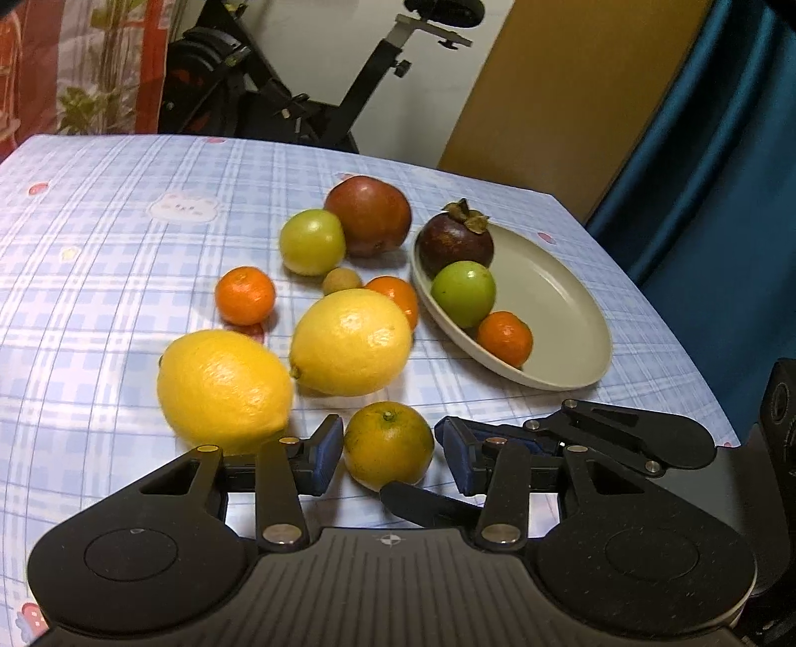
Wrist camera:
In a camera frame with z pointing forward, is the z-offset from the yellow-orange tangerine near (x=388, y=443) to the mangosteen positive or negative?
positive
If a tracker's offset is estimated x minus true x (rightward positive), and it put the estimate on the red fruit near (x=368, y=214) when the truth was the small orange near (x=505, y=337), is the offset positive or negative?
negative
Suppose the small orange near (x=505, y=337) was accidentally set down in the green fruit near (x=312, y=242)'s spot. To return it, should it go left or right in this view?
right
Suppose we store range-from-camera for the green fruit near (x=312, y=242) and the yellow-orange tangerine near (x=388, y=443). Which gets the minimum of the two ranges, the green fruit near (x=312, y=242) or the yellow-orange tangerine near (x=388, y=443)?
the yellow-orange tangerine
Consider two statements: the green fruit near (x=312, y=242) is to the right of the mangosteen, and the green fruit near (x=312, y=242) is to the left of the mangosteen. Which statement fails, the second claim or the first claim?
the first claim
